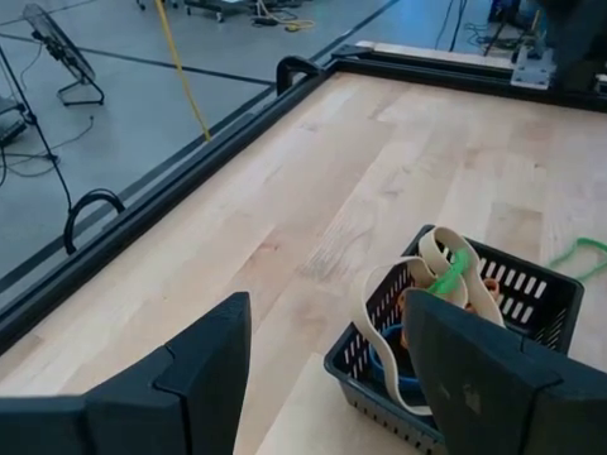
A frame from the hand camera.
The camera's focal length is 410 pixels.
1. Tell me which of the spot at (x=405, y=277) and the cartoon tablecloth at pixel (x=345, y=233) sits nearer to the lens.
not in this picture
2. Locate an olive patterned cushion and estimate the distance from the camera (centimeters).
not visible
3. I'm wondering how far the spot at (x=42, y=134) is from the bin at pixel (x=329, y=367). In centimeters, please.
251.0 cm
